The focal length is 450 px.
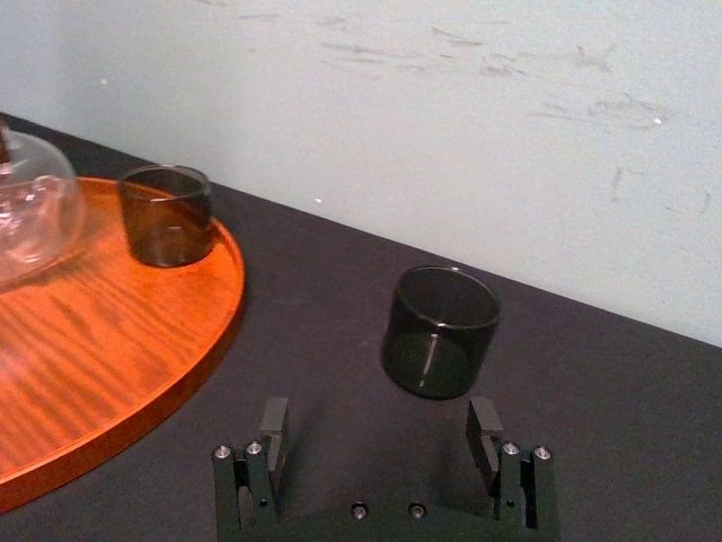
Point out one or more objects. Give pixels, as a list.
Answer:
- glass (442, 330)

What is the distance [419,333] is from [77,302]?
234 millimetres

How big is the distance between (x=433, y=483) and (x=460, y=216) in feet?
0.844

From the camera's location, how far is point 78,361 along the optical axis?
260 mm

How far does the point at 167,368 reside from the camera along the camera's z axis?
10.39 inches

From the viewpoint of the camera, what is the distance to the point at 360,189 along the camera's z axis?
1.470 ft

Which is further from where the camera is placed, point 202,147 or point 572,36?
point 202,147

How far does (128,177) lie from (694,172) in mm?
431

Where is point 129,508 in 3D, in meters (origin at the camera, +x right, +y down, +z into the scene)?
(-0.105, 0.104, 0.198)

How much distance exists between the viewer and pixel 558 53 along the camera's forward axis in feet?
1.085

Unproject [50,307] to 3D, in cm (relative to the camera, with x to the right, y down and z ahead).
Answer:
(-21.0, 2.0, 29.5)

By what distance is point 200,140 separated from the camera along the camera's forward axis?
0.503m

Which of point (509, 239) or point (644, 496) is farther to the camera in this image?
point (509, 239)

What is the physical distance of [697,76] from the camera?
0.306 meters

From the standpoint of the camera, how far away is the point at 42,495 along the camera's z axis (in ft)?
0.643

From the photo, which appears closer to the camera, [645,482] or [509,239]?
[645,482]

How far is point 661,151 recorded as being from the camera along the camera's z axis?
333mm

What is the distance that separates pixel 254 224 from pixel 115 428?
26.2 centimetres
